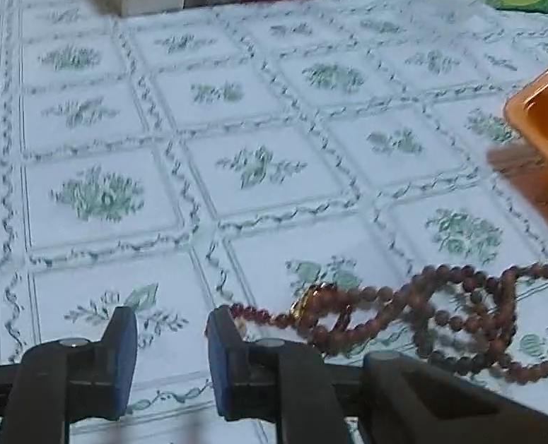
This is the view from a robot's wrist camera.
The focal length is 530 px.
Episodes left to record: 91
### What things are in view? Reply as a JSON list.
["string of brown beads", "tablecloth with green plant print", "orange object", "black gripper"]

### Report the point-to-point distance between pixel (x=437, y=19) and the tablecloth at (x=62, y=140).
Approx. 40 cm.

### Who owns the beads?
The photo can't show who owns them.

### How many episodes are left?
91 episodes

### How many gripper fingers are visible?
Two

